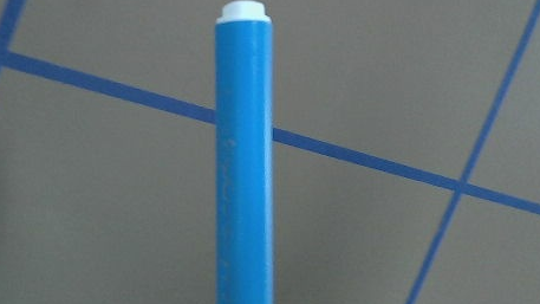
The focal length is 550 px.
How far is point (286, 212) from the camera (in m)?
0.438
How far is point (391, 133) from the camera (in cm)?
45.2
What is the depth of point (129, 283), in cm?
40.6
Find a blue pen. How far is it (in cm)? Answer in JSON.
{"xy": [245, 28], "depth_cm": 13.3}
